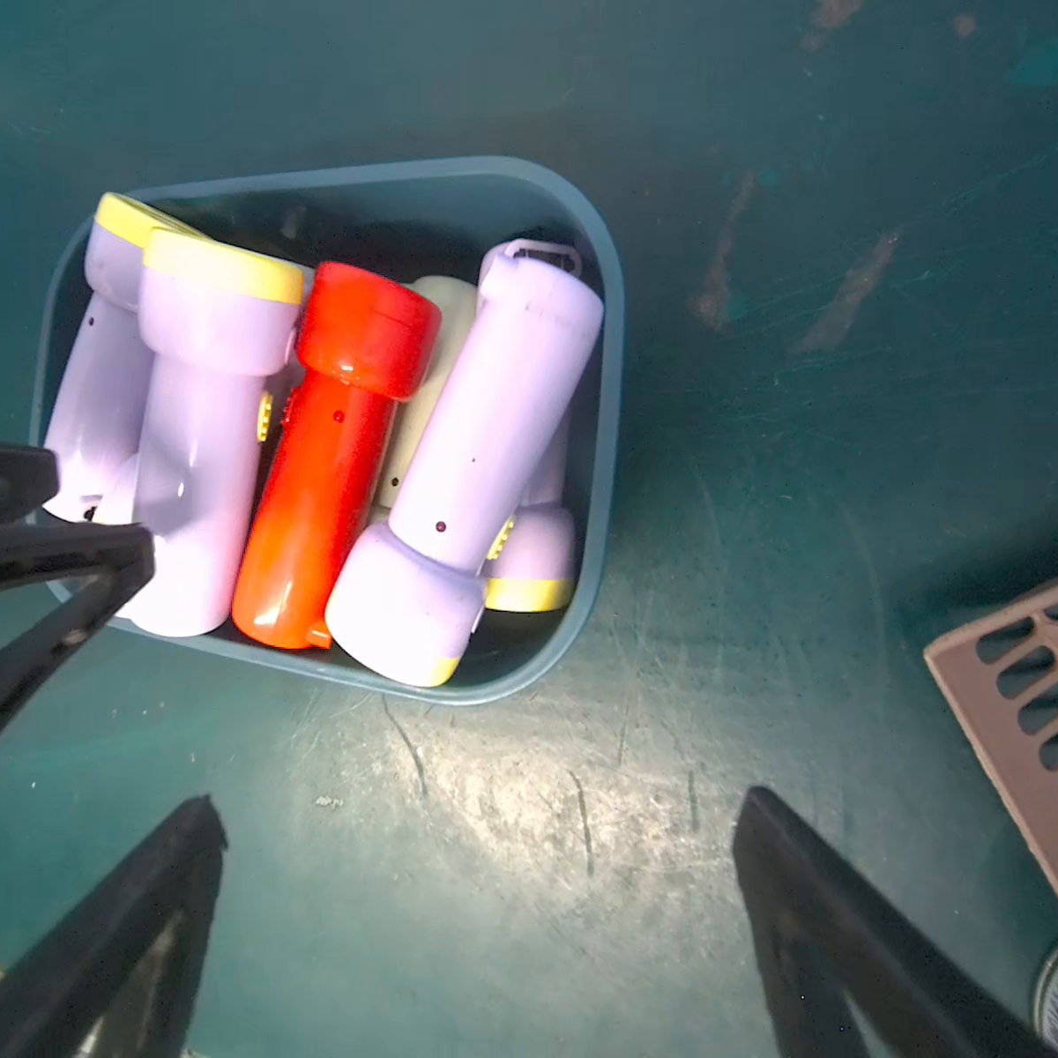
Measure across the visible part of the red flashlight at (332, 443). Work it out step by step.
Actual size: about 11.9 cm
Opposite edges: (270, 645), (384, 279)
Size in the image = sqrt((384 - 270)^2 + (645 - 279)^2) = 383 px
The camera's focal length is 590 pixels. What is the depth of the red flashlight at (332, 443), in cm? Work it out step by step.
Depth = focal length * actual size / size in the image = 590 * 11.9 / 383 = 18.3 cm
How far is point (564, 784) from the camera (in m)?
0.239
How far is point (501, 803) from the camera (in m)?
0.247
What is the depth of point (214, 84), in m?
0.314
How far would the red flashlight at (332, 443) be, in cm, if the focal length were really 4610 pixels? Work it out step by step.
Depth = focal length * actual size / size in the image = 4610 * 11.9 / 383 = 143.2 cm
